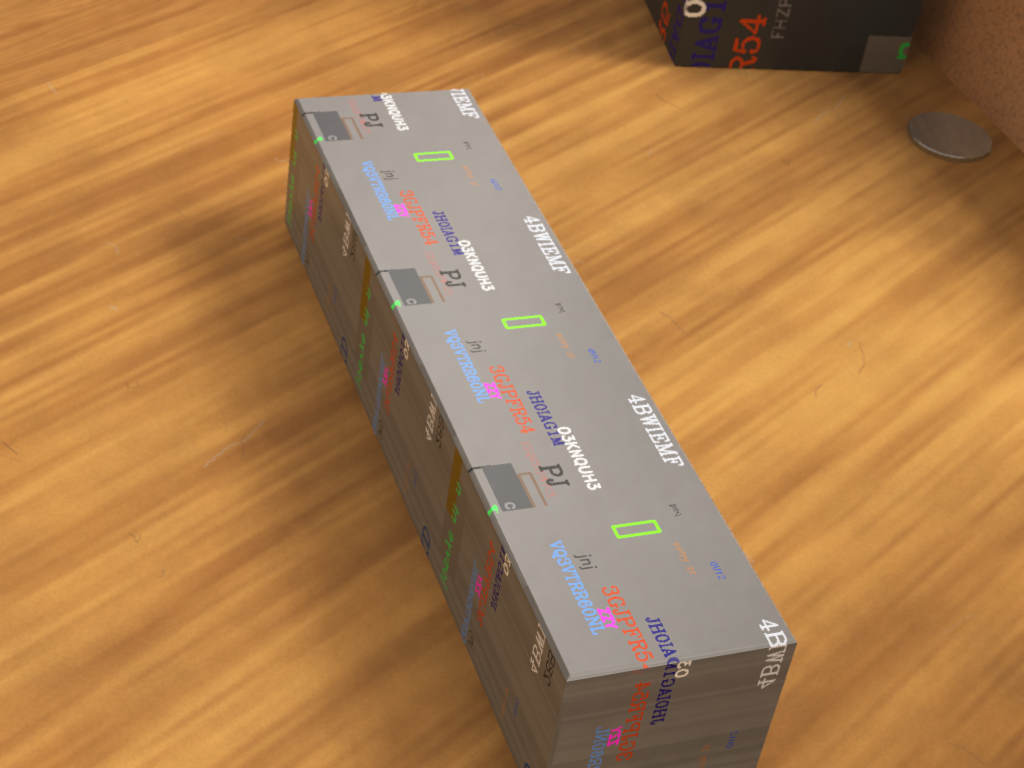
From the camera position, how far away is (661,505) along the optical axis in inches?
14.97

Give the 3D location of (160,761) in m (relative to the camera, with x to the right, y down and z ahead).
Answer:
(-0.066, 0.070, 0.363)

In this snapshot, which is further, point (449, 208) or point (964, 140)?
point (964, 140)

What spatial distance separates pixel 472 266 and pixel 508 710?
0.354 feet

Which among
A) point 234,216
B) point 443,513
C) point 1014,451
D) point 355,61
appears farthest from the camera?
point 355,61

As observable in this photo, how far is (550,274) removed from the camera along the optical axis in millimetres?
436

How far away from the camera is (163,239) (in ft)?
1.61

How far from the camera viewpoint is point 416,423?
411mm

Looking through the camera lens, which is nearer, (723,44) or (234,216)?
(234,216)

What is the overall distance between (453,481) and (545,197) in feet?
0.52

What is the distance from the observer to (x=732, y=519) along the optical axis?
0.44 m

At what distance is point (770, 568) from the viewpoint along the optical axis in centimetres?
42.7

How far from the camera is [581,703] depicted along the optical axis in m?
0.35

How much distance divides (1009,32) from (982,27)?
0.044 ft

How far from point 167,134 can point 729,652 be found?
249 mm

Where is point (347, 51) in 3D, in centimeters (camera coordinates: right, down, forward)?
(-4.9, -9.9, 57.6)

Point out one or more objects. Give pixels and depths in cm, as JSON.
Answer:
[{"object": "box", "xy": [528, 448], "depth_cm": 38.8}]

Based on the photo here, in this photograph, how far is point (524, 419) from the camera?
1.295ft
